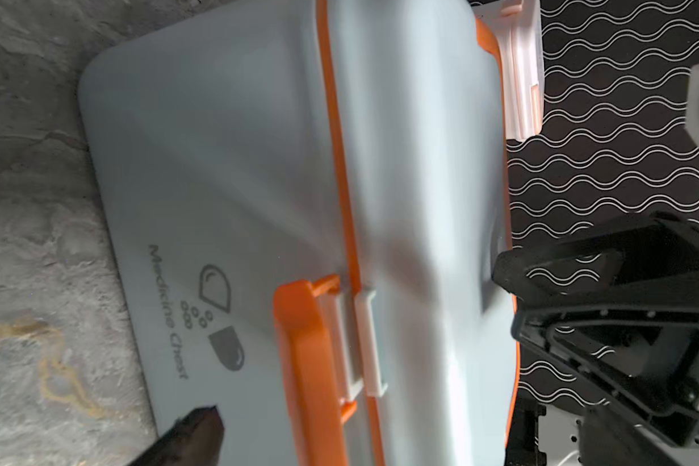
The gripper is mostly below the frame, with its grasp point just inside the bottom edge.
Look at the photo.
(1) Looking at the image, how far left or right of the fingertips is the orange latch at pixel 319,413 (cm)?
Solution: left by 2.1 cm
